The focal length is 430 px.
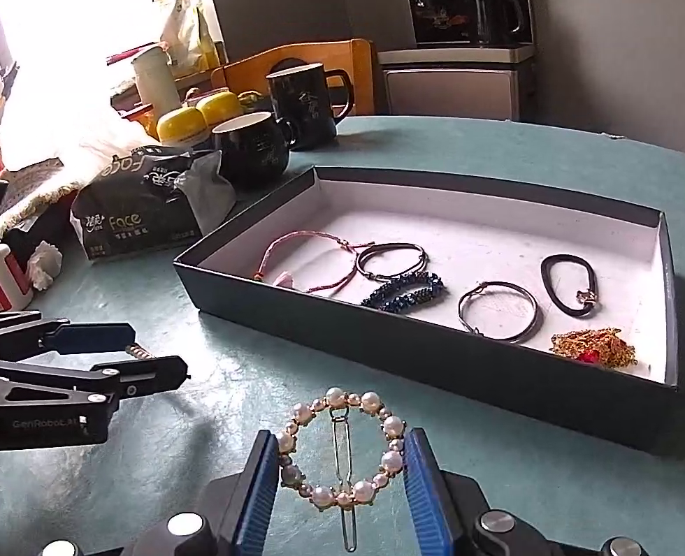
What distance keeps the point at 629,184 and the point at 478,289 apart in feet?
0.86

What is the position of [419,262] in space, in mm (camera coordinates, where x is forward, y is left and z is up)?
(282, -51, 11)

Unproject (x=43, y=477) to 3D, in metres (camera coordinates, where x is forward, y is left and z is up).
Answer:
(0.185, 0.175, -0.109)

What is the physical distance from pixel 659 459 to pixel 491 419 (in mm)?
83

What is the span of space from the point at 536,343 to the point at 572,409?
0.182 feet

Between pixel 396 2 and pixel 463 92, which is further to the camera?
pixel 396 2

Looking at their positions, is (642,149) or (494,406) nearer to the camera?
(494,406)

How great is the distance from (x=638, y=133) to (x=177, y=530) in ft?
4.99

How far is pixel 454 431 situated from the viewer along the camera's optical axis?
6.95 inches

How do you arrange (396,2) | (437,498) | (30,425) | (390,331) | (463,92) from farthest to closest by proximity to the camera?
(396,2), (463,92), (390,331), (30,425), (437,498)

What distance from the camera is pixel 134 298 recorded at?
330 millimetres

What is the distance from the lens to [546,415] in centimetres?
16.7

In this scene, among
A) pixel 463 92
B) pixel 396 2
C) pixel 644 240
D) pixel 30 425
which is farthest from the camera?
pixel 396 2

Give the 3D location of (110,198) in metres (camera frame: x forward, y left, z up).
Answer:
(0.373, 0.224, 0.085)

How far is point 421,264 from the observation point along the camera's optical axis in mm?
282

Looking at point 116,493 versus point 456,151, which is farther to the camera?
point 456,151

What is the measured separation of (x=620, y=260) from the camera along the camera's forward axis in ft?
0.84

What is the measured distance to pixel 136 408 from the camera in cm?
22.2

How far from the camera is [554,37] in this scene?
1102 millimetres

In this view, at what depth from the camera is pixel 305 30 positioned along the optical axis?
1289 mm

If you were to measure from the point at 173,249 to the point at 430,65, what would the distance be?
97.8cm

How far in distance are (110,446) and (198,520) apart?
17.1 centimetres

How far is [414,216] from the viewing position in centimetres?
34.8
